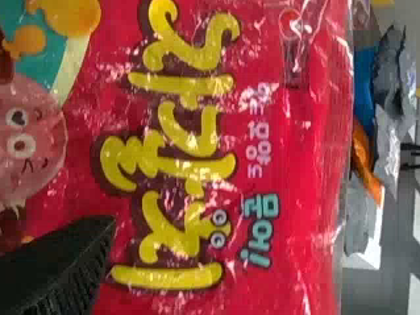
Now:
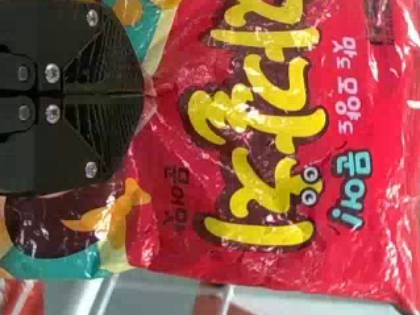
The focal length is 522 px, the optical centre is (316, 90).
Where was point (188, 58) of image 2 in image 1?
moved
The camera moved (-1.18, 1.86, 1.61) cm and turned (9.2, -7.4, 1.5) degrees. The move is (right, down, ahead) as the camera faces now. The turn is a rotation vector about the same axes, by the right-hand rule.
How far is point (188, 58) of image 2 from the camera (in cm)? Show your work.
Same point in image 1: it moved, so can't triangulate
Depth by eye ~ 16.0 cm
